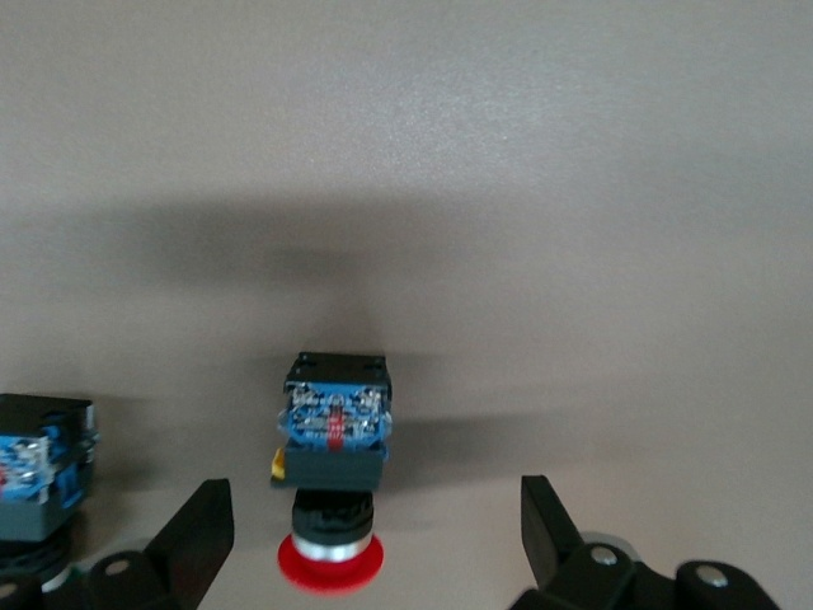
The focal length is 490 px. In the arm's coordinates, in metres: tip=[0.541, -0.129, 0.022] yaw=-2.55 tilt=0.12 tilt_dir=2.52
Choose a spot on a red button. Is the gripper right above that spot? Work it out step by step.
Red button: at (333, 472)
Where the gripper would land: (377, 486)
Error right in the picture ≈ -0.013 m
Error up in the picture ≈ 0.013 m
Picture right, in the arm's axes = (cos(yaw), sin(yaw)) = (cos(-2.55), sin(-2.55)) = (-0.830, -0.558)
Picture up, in the arm's axes = (-sin(yaw), cos(yaw)) = (0.558, -0.830)
Move = error right × picture right + error up × picture up = -0.013 × (-0.830, -0.558) + 0.013 × (0.558, -0.830) = (0.018, -0.004) m
Target = tip + move = (0.541, -0.129) + (0.018, -0.004) = (0.559, -0.133) m
Distance to move = √(0.018² + (-0.004)²) = 0.018 m
Lined up (within 0.02 m)? 0.018 < 0.02, so yes
